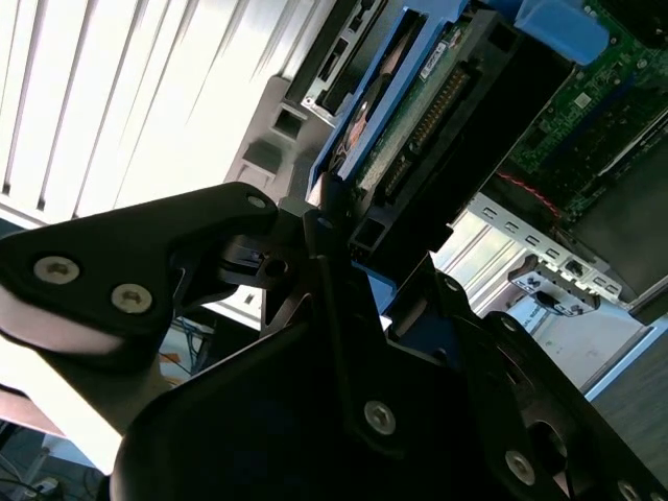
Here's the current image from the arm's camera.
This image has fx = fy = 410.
(1) The spot at (187, 128) is how far from the camera in mm? Roughly is fine.
Solution: 444mm
(2) Hey, which is nearer the camera, the spot at (618, 81) or the spot at (316, 452)?
Solution: The spot at (316, 452)
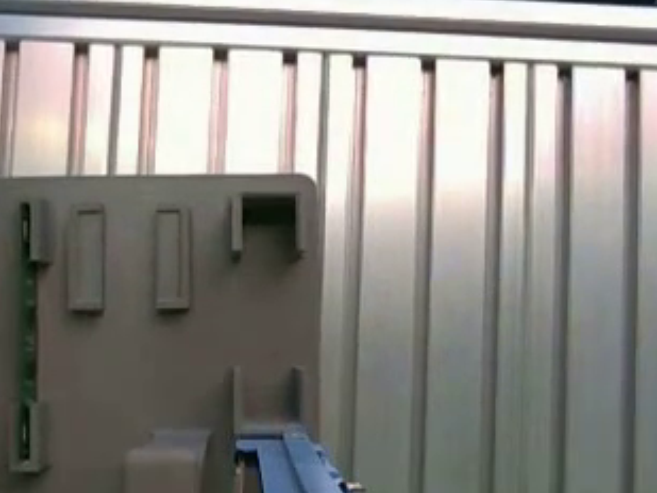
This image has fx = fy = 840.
(3) The spot at (283, 222) is how far from the camera in mm? Roughly is fine.
Solution: 467mm
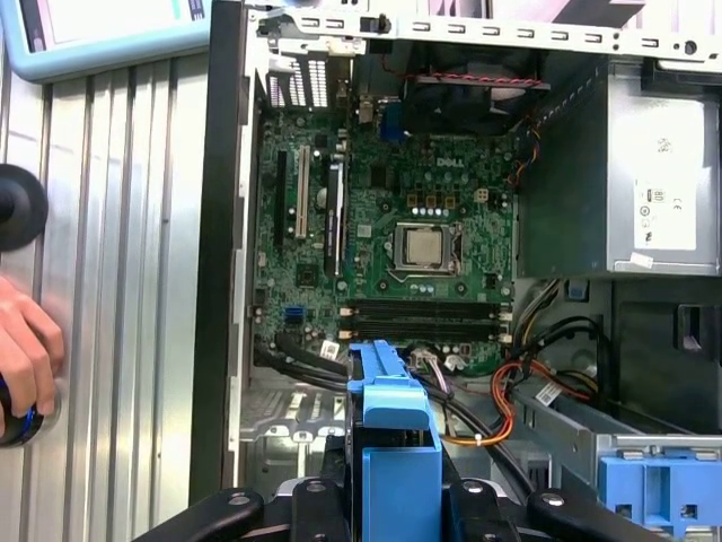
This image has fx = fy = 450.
(4) The spot at (328, 346) is how far from the camera in mm? Roughly is fine.
Solution: 347mm
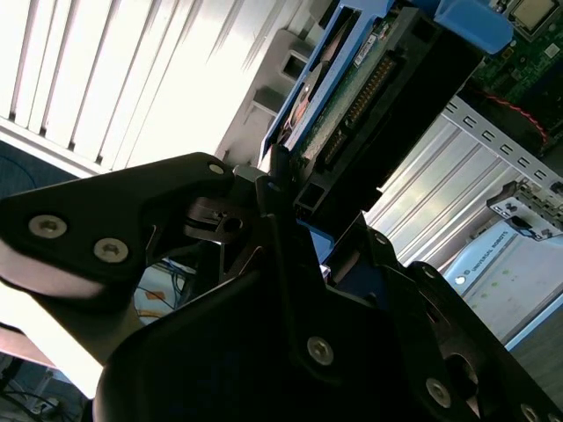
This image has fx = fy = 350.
(5) The spot at (469, 156) is how far from the camera in mm? Roughly is fine.
Solution: 478mm
